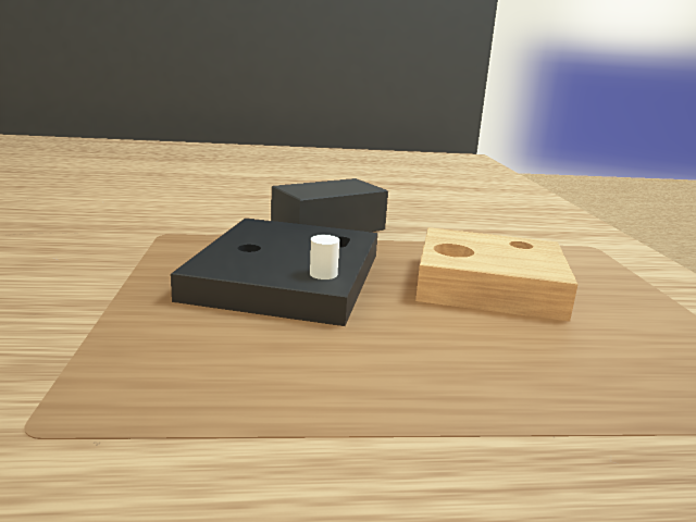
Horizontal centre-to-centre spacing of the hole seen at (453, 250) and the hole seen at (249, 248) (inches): 5 inches
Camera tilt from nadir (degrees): 70°
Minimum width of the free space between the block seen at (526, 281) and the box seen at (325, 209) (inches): 2 inches
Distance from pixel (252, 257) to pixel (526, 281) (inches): 6 inches
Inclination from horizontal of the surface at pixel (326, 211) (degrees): 90°
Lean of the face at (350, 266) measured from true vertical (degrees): 90°
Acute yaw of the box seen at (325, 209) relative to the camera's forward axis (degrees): 55°
